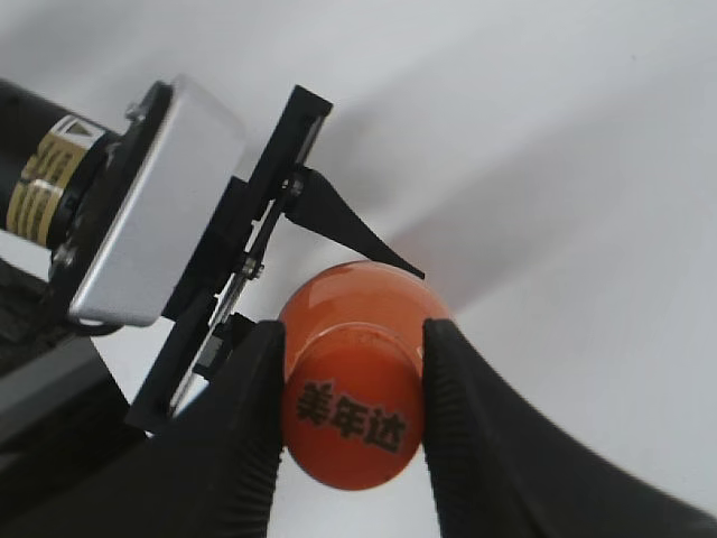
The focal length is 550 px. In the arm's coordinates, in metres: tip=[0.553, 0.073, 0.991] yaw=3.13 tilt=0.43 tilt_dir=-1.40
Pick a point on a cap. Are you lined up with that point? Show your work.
Cap: pixel (355, 421)
Where the gripper would land: (355, 363)
Gap right in the image ≈ 0.001 m
Gap up in the image ≈ -0.009 m
Image right, in the arm's axes = (cos(yaw), sin(yaw)) = (cos(3.13), sin(3.13)) = (-1.000, 0.012)
Image up, in the arm's axes = (-sin(yaw), cos(yaw)) = (-0.012, -1.000)
Move = gap right × image right + gap up × image up = 0.001 × (-1.000, 0.012) + (-0.009) × (-0.012, -1.000) = (-0.001, 0.009) m
Target = tip + move = (0.553, 0.073) + (-0.001, 0.009) = (0.552, 0.082) m
Distance to move = √((-0.001)² + 0.009²) = 0.009 m
Lined up (within 0.02 m)? 0.009 < 0.02, so yes
